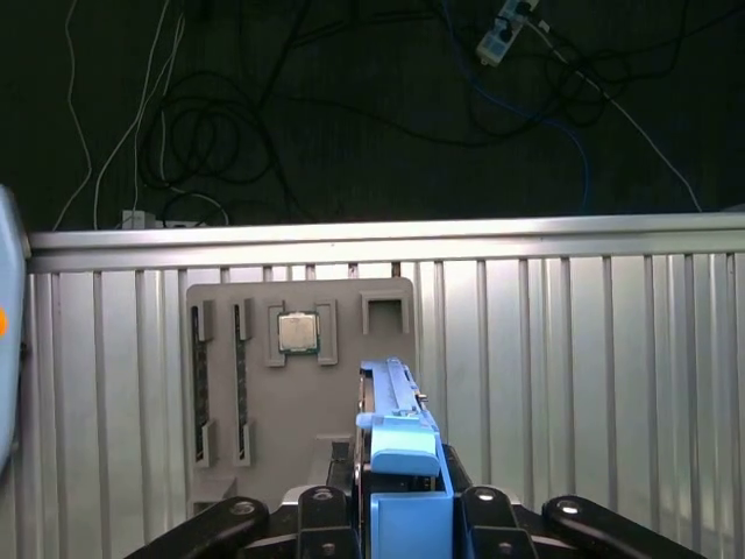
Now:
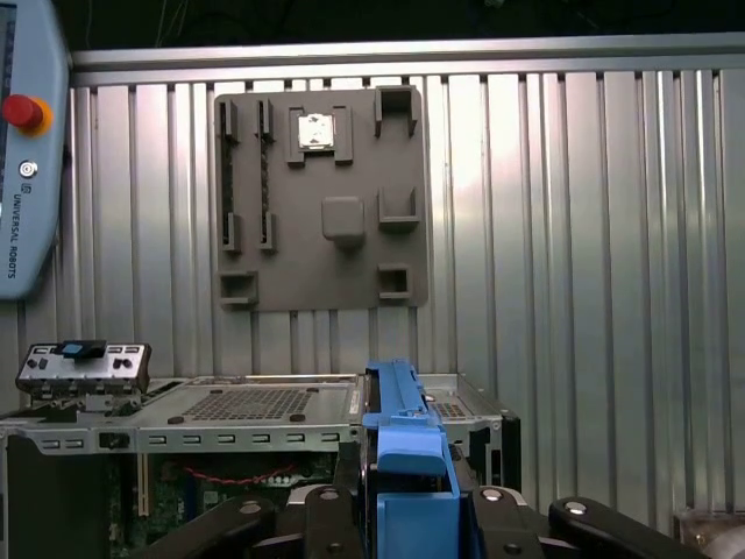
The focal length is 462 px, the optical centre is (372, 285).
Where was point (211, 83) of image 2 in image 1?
[183, 269]
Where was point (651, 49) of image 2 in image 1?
[661, 230]
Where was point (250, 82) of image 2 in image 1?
[226, 268]
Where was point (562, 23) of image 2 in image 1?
[561, 85]
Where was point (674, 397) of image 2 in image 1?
out of view
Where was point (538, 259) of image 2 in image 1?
[539, 459]
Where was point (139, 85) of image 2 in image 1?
[104, 271]
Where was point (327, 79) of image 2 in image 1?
[311, 265]
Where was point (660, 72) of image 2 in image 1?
[671, 256]
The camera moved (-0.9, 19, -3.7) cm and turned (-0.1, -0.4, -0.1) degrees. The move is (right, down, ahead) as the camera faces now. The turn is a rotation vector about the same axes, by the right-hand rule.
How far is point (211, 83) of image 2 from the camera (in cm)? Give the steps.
Match in image 1: (183, 269)
Lens distortion: small
Corrected for the turn = (183, 269) rotated by (0.1, 0.4, 0.1) degrees = (187, 268)
Disparity in y = 268 - 83 = 185 px
Pixels from centre = 268 - 285 = -17 px
Depth = (focal length × move down - pixels from centre × move ahead) / disparity = (462 × 19 - (-17) × (-3.7)) / 185 = (8778 - 62.9) / 185 = 8715.1 / 185 = 47.1 cm
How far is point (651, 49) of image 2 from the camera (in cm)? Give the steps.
Match in image 1: (661, 230)
Lens distortion: small
Corrected for the turn = (661, 230) rotated by (0.1, 0.4, 0.1) degrees = (666, 229)
Disparity in y = 229 - 49 = 180 px
Pixels from centre = 229 - 285 = -56 px
Depth = (focal length × move down - pixels from centre × move ahead) / disparity = (462 × 19 - (-56) × (-3.7)) / 180 = (8778 - 207.2) / 180 = 8570.8 / 180 = 47.6 cm
